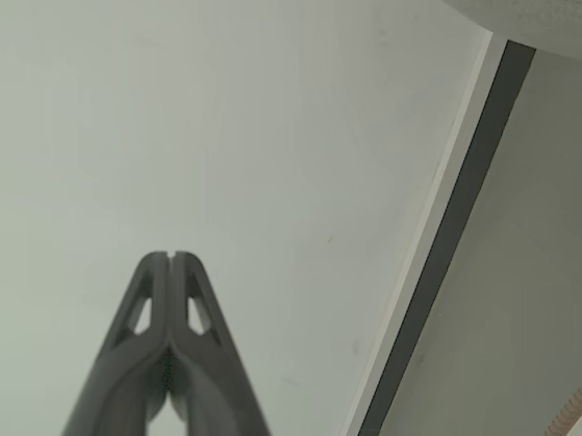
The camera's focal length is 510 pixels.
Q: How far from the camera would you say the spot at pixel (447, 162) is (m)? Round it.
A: Estimated at 0.75 m.
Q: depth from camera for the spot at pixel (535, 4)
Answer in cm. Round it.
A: That's 29 cm.
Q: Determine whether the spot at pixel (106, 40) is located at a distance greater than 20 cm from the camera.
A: Yes.
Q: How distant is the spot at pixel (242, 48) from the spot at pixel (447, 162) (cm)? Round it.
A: The distance is about 33 cm.
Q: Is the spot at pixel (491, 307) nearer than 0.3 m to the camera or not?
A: No.
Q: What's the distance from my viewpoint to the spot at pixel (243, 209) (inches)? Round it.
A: Approximately 28 in.
